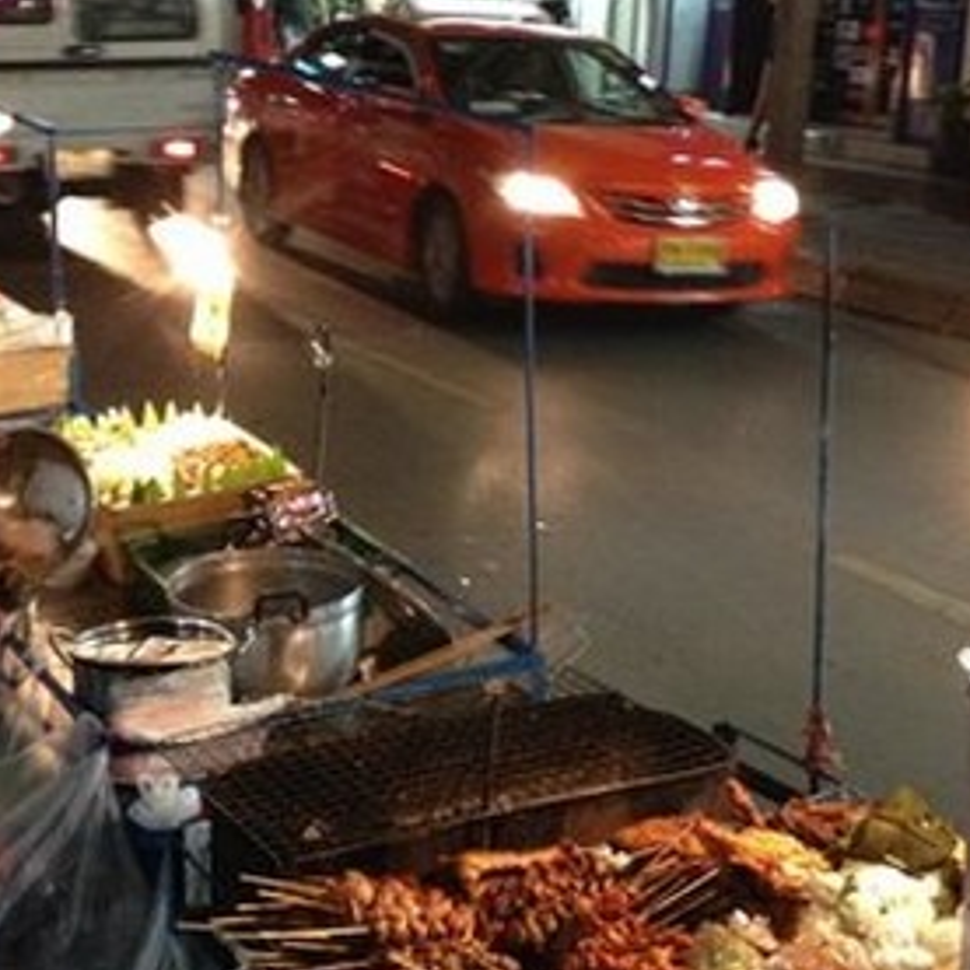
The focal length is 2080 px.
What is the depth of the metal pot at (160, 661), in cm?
428.5
